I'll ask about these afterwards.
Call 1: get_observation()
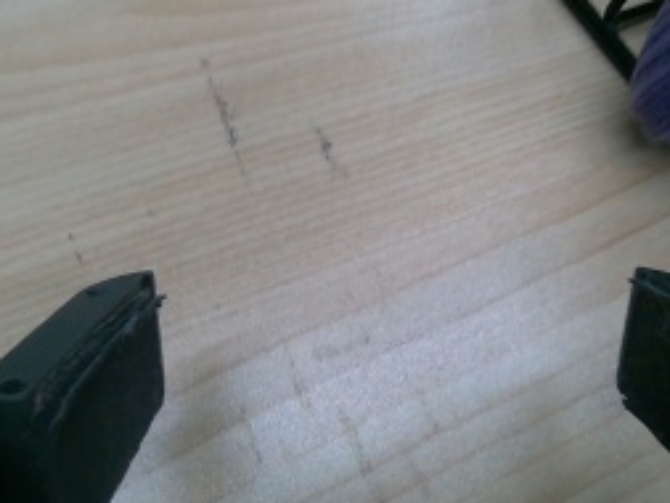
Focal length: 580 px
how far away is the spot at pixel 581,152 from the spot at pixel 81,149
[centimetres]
12.7
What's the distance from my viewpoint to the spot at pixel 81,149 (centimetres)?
14.6
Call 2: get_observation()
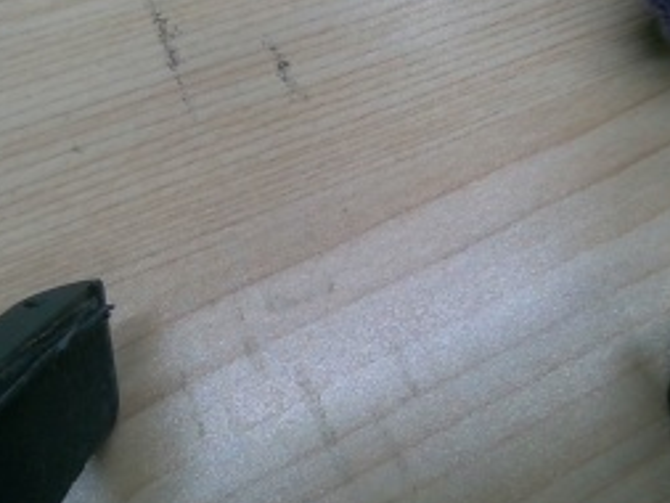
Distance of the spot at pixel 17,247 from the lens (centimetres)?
11.1
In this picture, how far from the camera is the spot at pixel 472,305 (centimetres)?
10.5
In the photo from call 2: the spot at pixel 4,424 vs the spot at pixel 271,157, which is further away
spot at pixel 271,157
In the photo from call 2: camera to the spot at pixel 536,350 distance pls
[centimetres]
10.2
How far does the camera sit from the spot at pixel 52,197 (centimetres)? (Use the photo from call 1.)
14.0
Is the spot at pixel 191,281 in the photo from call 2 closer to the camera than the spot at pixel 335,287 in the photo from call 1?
yes
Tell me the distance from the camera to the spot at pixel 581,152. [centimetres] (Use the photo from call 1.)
14.6
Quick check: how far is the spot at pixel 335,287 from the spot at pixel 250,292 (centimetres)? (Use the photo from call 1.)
1.9
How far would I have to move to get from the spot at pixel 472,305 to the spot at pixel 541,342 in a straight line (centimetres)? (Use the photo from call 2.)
1.4
